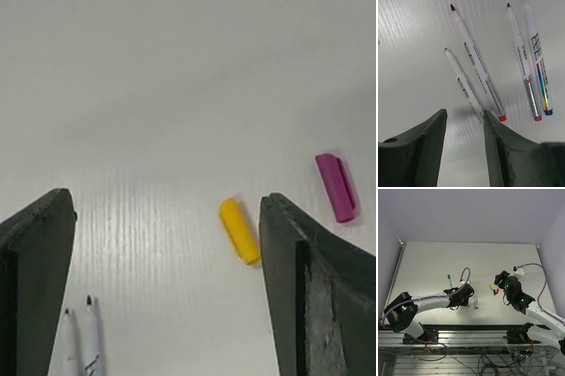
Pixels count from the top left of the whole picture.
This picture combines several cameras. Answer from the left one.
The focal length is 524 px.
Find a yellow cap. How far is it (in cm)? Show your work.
Location: (238, 230)
Opposite edges: (226, 201), (254, 262)
Span in pixels = sqrt((254 - 226)^2 + (262 - 201)^2) = 67 px
Real span: about 4.1 cm
Distance from the camera = focal length * real span / span in pixels = 524 * 4.1 / 67 = 32.1 cm
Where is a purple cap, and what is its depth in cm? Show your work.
Location: (335, 188)
Opposite edges: (327, 152), (350, 221)
Span in pixels = sqrt((350 - 327)^2 + (221 - 152)^2) = 73 px
Real span: about 4.3 cm
Distance from the camera = focal length * real span / span in pixels = 524 * 4.3 / 73 = 30.9 cm
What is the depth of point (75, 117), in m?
0.408
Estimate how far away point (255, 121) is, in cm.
34.6
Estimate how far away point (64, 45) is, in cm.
43.9
